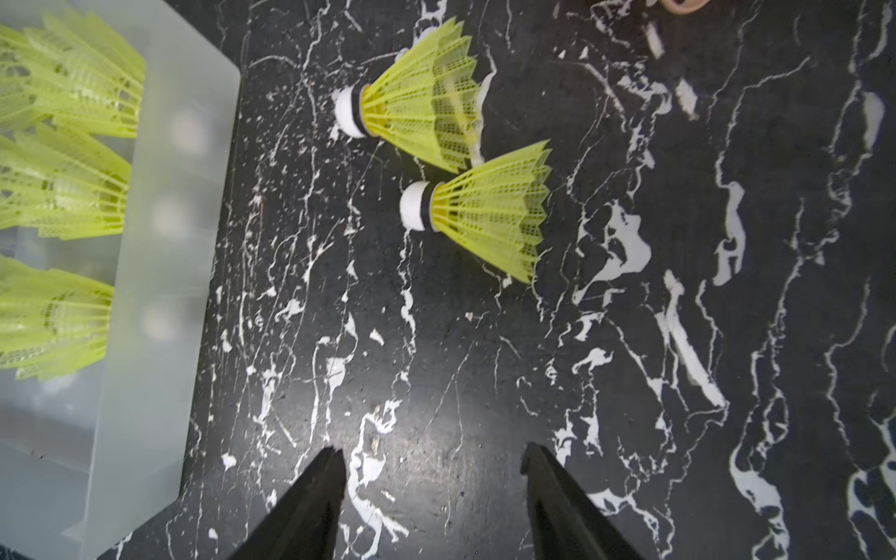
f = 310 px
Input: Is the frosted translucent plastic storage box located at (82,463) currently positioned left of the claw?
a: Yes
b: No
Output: a
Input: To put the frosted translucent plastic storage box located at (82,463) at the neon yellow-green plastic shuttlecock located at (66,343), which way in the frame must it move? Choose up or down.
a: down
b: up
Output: b
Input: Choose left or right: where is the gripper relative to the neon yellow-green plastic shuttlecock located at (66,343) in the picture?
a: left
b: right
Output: b
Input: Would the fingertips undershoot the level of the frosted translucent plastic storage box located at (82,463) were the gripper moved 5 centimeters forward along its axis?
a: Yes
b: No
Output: a
